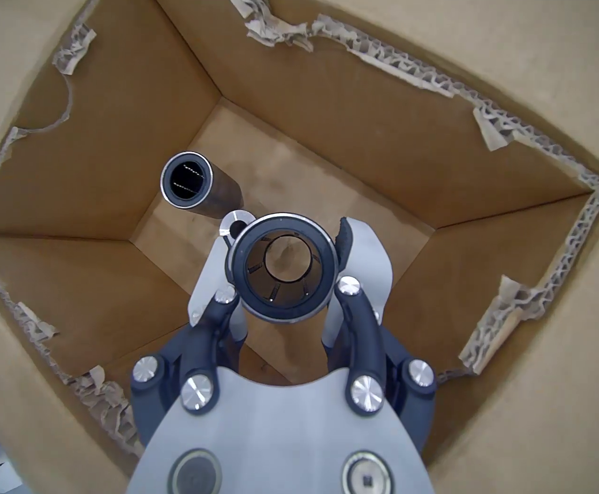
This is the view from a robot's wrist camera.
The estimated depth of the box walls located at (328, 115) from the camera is 15.9 cm.
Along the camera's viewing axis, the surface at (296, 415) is 5.6 cm out.
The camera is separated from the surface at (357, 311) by 8.0 cm.
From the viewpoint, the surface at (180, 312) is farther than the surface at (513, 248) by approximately 11.6 cm.
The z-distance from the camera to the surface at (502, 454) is 8.0 cm.
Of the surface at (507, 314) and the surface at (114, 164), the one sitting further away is the surface at (114, 164).
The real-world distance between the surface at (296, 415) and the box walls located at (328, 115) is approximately 17.4 cm.
